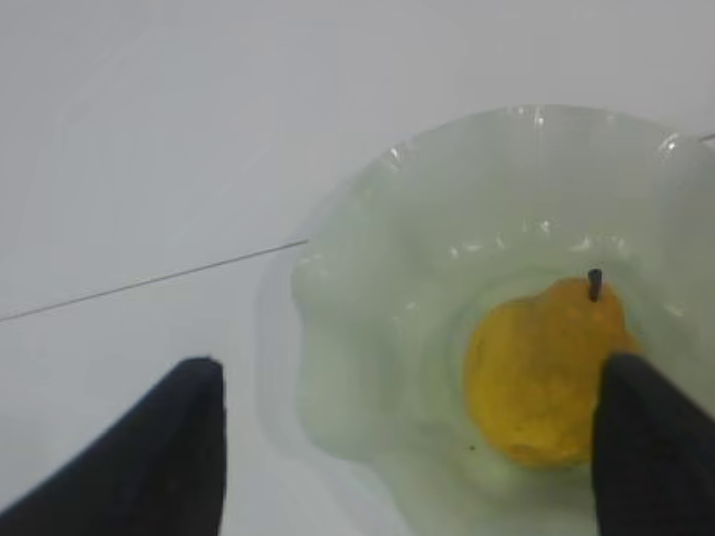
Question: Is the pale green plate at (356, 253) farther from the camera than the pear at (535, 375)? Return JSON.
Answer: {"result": true}

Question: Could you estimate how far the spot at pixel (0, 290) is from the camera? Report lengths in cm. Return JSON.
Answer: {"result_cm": 48.6}

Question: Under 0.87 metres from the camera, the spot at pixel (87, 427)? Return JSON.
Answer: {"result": true}

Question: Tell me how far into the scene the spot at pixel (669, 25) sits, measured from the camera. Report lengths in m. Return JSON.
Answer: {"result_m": 0.510}

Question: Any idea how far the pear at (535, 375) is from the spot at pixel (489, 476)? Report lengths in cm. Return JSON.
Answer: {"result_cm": 6.6}

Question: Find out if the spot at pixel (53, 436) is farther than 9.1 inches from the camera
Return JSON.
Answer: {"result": true}

